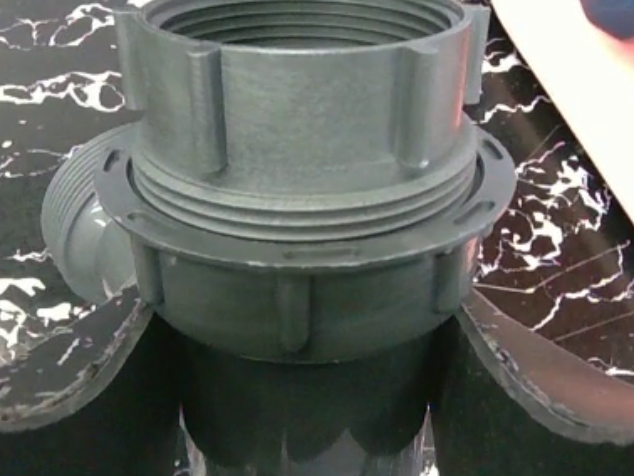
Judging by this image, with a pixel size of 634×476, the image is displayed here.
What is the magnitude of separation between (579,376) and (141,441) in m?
0.065

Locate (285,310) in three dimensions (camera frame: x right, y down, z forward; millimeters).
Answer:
(-4, 10, 92)

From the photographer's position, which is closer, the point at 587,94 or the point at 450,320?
the point at 450,320

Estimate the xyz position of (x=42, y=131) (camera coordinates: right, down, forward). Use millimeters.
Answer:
(-144, -56, 342)

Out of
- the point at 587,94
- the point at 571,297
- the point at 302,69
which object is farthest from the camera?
the point at 587,94

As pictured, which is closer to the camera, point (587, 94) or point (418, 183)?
point (418, 183)

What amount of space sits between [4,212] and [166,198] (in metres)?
0.262

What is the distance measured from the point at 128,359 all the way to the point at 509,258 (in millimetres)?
341

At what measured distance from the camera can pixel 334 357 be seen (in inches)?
3.90

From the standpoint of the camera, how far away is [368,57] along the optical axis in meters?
0.079

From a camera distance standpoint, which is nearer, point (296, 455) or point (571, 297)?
point (296, 455)

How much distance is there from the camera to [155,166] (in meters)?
0.096

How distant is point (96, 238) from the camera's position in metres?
0.176

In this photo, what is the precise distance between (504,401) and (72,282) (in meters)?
0.136

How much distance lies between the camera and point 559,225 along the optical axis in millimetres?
427

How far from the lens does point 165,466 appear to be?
0.396 feet

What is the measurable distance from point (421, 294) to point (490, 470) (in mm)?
27

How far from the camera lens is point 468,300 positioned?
0.379 feet

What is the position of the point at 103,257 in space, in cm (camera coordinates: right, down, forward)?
(-5.7, 0.5, 17.6)

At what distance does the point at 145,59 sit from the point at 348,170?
3.2 centimetres

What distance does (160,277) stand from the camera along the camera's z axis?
100mm

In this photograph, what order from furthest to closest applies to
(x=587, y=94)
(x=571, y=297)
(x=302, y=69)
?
(x=587, y=94) > (x=571, y=297) > (x=302, y=69)

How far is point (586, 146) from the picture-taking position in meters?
0.443
